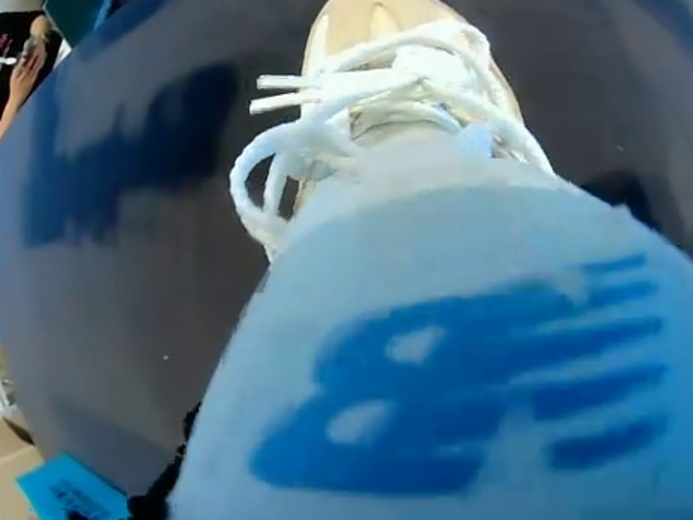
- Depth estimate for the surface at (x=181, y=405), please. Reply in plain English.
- The z-distance from the camera to the surface at (x=181, y=405) is 214 millimetres.
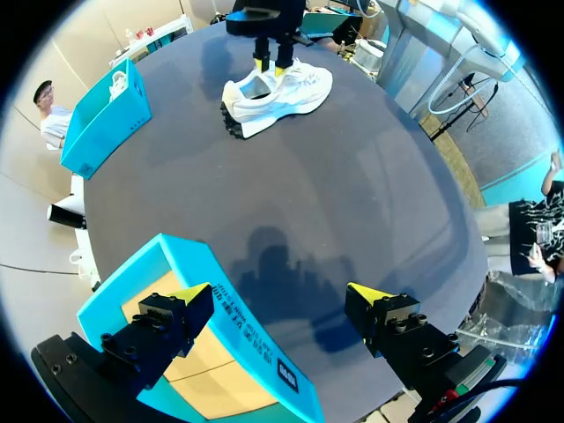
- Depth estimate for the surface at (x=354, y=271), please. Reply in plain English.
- The z-distance from the camera to the surface at (x=354, y=271) is 312 millimetres.
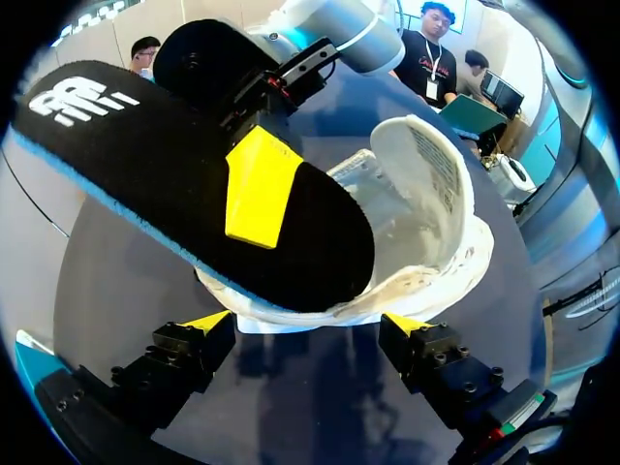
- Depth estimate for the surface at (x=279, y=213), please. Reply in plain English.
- The z-distance from the camera to the surface at (x=279, y=213) is 72 millimetres.
